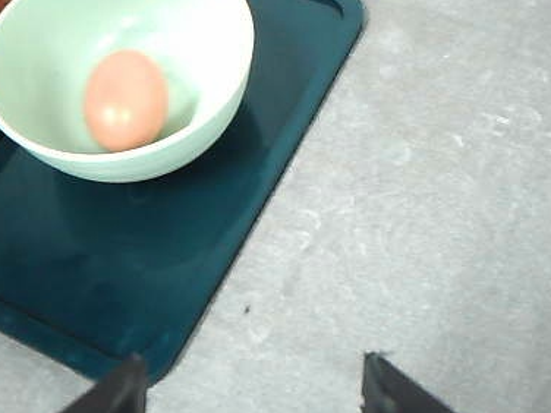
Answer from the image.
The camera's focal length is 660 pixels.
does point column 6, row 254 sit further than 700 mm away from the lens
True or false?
False.
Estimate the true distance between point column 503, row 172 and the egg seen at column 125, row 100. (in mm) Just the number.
194
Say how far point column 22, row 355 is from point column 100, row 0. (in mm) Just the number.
189
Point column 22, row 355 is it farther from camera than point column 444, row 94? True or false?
False.
